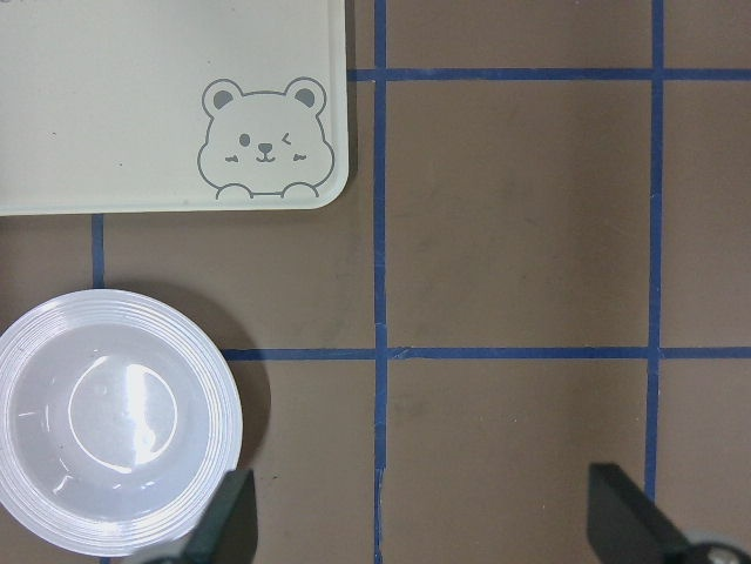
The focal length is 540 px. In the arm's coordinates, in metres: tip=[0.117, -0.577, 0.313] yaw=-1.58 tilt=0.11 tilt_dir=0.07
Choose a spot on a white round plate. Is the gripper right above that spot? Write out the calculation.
White round plate: at (121, 423)
Going straight down, the gripper lands at: (396, 353)
Offset right in the image ~ -0.241 m
Offset up in the image ~ -0.058 m
Image right, in the arm's axes = (cos(yaw), sin(yaw)) = (cos(-1.58), sin(-1.58)) = (-0.009, -1.000)
Image up, in the arm's axes = (-sin(yaw), cos(yaw)) = (1.000, -0.009)
Move = offset right * image right + offset up * image up = -0.241 * (-0.009, -1.000) + (-0.058) * (1.000, -0.009) = (-0.056, 0.242) m
Goal = tip + move = (0.117, -0.577) + (-0.056, 0.242) = (0.061, -0.335) m
Length of the move = sqrt((-0.056)**2 + 0.242**2) = 0.248 m
Lined up (within 0.02 m)? 0.248 >= 0.02, so no
